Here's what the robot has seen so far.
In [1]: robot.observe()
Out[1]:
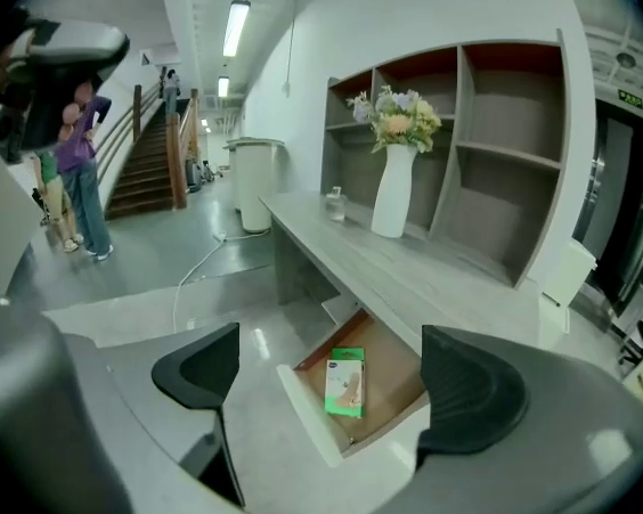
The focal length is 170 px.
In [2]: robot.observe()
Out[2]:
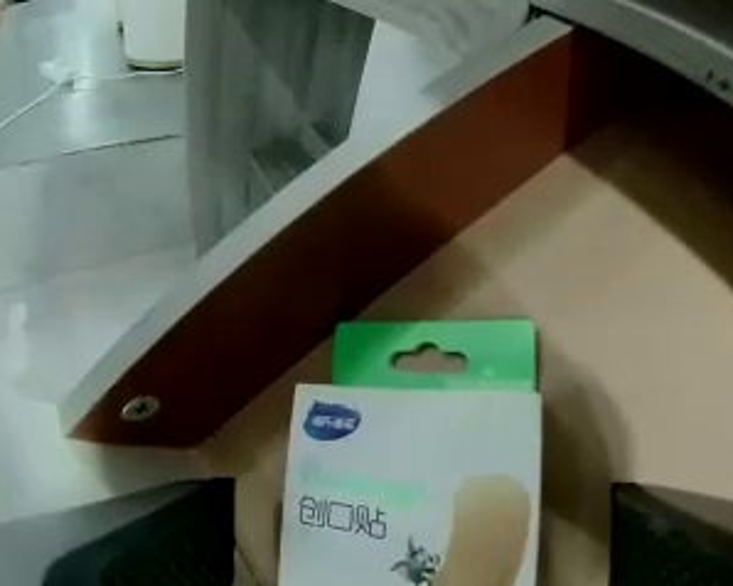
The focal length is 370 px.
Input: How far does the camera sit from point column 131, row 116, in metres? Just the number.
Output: 0.77
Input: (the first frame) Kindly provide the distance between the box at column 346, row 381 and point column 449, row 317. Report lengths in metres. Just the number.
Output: 0.21
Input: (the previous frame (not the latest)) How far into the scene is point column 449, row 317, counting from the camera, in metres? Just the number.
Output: 0.21
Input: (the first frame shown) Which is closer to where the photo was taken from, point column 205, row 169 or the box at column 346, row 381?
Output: box at column 346, row 381
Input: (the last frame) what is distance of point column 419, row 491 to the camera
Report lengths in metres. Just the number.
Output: 0.10
